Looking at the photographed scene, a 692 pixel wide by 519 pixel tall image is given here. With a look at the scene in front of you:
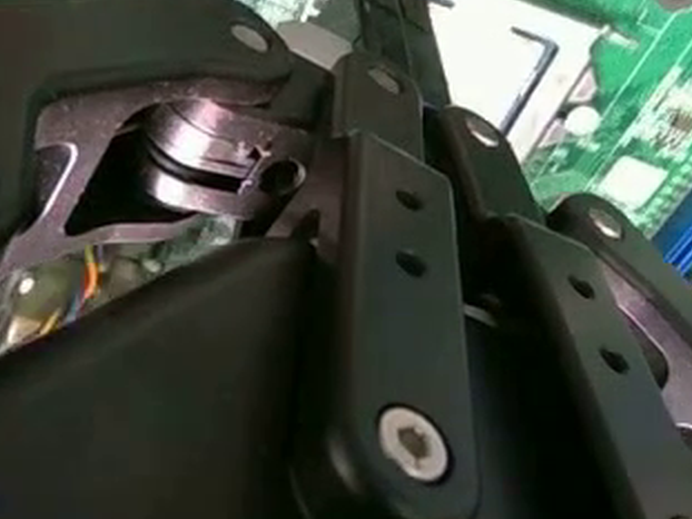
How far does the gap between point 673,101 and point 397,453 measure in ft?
0.559

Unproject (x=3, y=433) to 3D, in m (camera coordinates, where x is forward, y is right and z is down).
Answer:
(0.062, -0.024, 0.012)

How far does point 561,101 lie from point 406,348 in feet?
0.483

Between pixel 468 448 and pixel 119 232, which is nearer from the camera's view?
pixel 468 448

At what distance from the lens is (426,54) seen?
0.153 metres

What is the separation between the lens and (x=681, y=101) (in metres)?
0.213

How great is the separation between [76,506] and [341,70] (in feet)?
0.276

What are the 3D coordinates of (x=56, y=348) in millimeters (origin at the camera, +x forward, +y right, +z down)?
(70, -23, 7)

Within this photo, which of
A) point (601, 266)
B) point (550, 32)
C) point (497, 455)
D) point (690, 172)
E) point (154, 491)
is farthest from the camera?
point (690, 172)

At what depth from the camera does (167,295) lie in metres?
0.081

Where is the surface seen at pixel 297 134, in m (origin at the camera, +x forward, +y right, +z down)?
(0.122, -0.007, -0.017)

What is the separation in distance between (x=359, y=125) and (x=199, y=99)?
0.85 inches

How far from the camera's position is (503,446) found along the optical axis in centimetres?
8.8

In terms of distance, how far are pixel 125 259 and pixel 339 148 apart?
0.170 metres

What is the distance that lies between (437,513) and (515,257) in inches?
1.81

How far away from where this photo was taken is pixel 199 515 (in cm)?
6.5

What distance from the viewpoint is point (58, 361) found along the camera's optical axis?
69 millimetres

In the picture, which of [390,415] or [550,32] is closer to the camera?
[390,415]

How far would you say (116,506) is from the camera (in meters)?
0.062

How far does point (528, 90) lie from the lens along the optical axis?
209 millimetres

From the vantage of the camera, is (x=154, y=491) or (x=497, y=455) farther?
(x=497, y=455)

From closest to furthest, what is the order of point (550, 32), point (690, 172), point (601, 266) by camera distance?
point (601, 266), point (550, 32), point (690, 172)

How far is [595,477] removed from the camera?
0.081 meters
